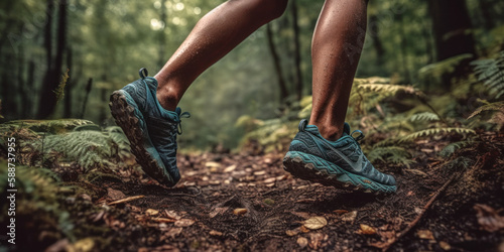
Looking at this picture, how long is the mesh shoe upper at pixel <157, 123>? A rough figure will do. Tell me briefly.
close to 29 cm

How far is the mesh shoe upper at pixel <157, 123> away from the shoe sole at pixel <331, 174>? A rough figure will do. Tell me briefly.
My estimate is 43 cm.

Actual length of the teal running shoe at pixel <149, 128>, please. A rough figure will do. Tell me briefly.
Maybe 27 cm.

